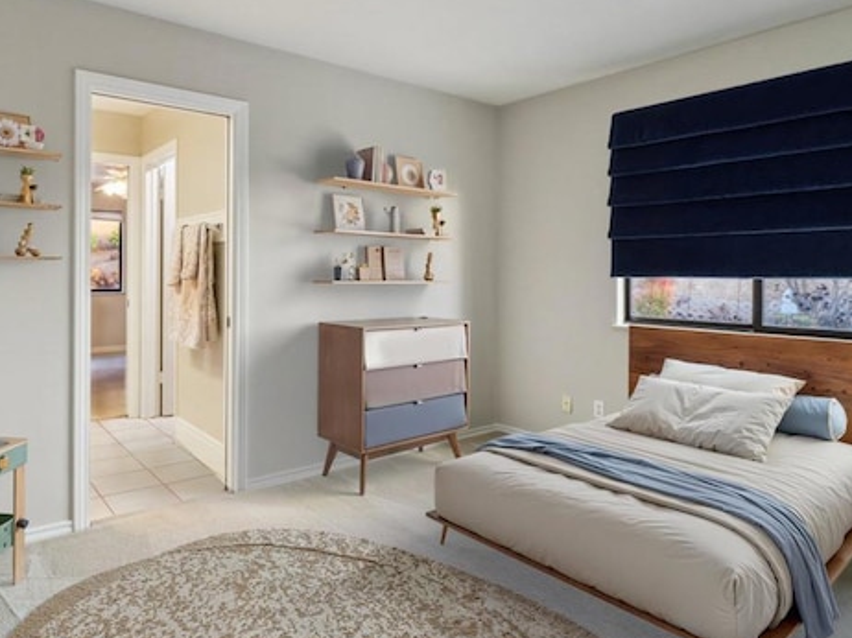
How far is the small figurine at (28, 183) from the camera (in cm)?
278.3
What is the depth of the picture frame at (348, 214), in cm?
394.1
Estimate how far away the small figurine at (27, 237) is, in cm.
281.1
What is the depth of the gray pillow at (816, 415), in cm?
296.9
